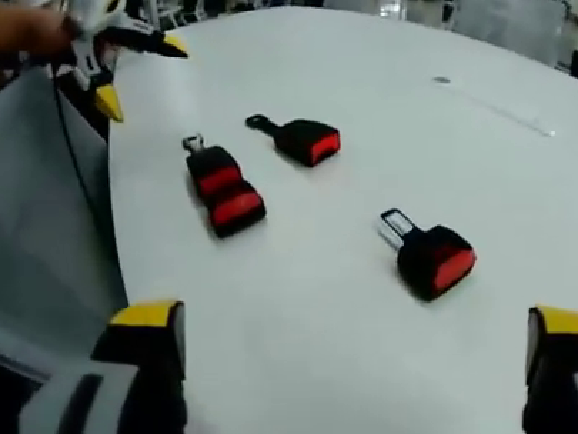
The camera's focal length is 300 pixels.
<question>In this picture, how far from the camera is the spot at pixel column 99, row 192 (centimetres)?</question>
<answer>I'd estimate 36.1 cm.</answer>
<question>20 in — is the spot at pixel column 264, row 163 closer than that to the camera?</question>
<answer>Yes</answer>
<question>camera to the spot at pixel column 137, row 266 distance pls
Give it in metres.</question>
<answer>Somewhere near 0.252 m.</answer>
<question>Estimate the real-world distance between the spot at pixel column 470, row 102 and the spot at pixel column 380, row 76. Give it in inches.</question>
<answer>Somewhere around 7.3 in.</answer>
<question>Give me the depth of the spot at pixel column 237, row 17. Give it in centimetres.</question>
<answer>Roughly 138.6 cm from the viewpoint.</answer>
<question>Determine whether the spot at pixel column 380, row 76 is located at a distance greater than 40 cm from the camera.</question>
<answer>Yes</answer>
